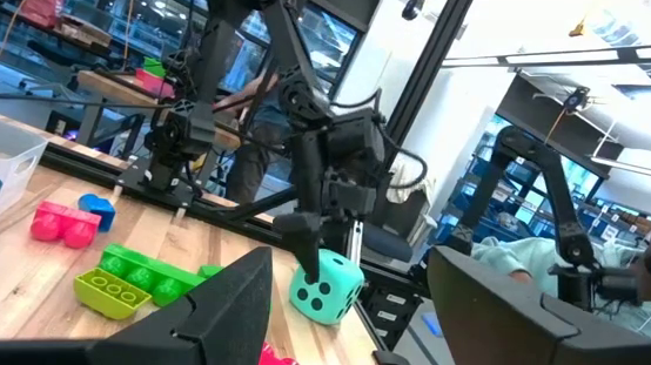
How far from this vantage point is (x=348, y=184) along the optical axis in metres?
0.531

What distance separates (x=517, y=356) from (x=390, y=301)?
0.789m

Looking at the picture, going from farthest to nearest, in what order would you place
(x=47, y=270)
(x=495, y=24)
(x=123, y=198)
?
1. (x=495, y=24)
2. (x=123, y=198)
3. (x=47, y=270)

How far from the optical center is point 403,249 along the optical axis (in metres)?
2.700

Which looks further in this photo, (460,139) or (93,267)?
(460,139)

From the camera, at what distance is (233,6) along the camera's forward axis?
1.997 feet

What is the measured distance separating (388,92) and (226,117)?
284.9 centimetres

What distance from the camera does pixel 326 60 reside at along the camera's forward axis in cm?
475.6

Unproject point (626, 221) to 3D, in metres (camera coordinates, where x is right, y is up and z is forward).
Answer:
(3.620, -0.467, 4.537)

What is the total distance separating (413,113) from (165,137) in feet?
1.452

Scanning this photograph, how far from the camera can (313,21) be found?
4736mm

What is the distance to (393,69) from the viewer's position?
4528mm

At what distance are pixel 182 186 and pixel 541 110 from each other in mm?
5213

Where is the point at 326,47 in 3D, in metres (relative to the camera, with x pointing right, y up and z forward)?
(0.005, 1.661, 4.747)

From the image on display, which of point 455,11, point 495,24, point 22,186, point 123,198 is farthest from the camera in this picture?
point 495,24

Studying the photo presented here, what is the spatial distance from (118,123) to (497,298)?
288.6 cm

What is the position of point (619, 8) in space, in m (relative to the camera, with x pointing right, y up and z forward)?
(2.138, 1.262, 2.805)

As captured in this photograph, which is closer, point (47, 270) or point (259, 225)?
point (47, 270)

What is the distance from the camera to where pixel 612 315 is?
0.636 metres

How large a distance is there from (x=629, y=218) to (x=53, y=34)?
649.2 centimetres

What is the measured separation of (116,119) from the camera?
100.42 inches

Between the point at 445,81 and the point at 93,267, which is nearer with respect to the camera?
the point at 93,267

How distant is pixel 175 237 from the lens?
57.2 centimetres
